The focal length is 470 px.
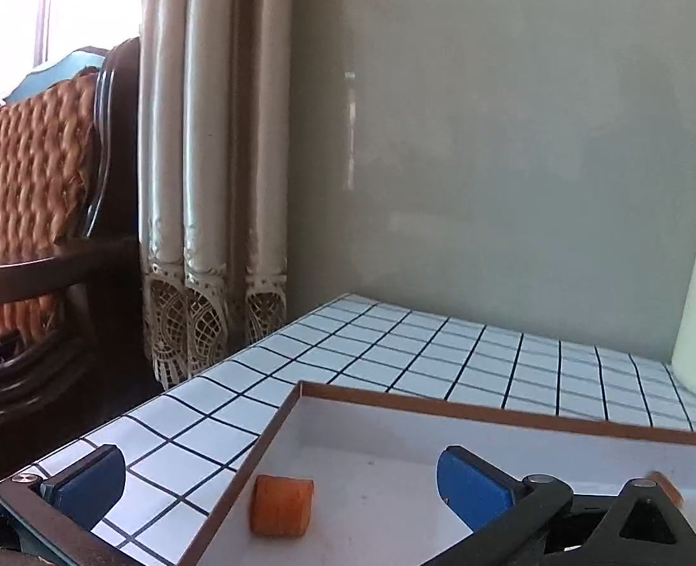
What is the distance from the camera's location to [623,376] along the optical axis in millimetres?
441

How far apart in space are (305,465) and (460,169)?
17.09 inches

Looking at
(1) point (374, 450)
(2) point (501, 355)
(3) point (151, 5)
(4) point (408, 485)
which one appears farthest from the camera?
(3) point (151, 5)

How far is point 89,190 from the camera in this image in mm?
640

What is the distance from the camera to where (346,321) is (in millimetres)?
543

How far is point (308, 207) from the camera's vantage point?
0.673 m

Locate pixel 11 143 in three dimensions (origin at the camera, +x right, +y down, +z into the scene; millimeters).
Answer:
(-659, -305, 748)

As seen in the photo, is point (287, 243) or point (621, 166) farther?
point (287, 243)

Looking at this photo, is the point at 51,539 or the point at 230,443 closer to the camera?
the point at 51,539

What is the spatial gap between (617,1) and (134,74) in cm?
68.2

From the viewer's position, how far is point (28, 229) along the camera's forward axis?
0.672 metres

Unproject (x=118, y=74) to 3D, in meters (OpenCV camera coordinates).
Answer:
(-0.334, -0.328, 0.611)

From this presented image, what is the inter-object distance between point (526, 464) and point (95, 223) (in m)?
0.641

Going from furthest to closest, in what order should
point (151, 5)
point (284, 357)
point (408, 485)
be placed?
point (151, 5)
point (284, 357)
point (408, 485)

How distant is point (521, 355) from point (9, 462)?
65.5 cm

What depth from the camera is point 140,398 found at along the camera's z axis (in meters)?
0.687

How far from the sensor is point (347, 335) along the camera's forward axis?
1.641 ft

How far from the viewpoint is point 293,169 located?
671mm

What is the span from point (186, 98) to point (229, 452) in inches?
17.62

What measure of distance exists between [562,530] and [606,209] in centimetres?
52.6

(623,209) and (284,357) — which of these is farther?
(623,209)

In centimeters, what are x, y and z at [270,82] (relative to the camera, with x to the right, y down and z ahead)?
(-9.3, -26.2, 57.2)

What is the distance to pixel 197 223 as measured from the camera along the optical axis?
57.1 cm
